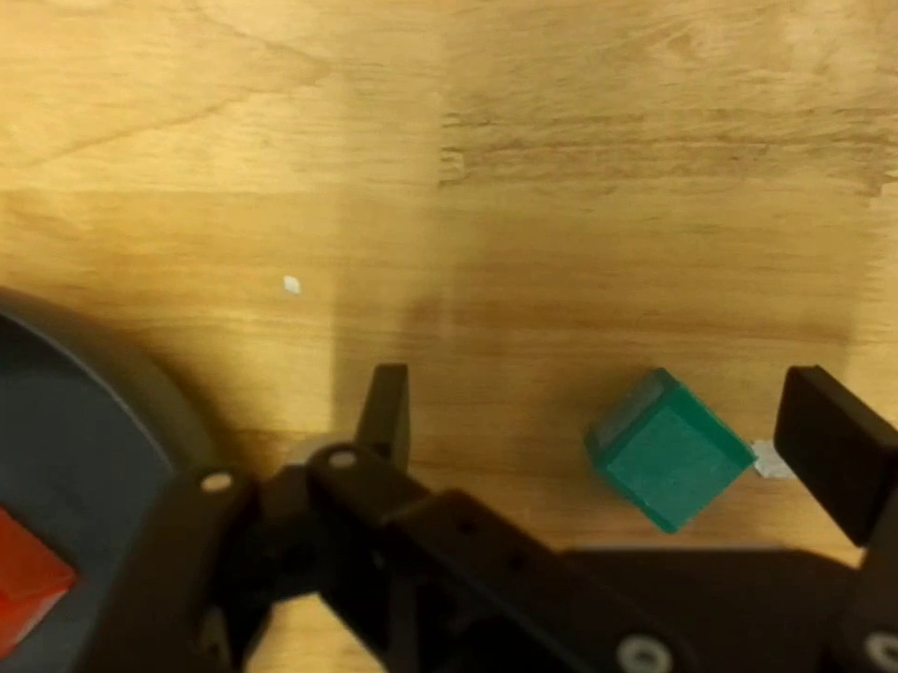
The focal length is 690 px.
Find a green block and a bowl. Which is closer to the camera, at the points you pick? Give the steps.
Green block: pixel (672, 460), depth ~ 19.5 cm
Bowl: pixel (48, 413), depth ~ 23.0 cm
Compare the depths: 19.5 < 23.0
Closer to the camera: green block
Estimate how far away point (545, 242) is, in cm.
21.1
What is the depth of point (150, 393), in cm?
17.6
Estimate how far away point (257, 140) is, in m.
0.210
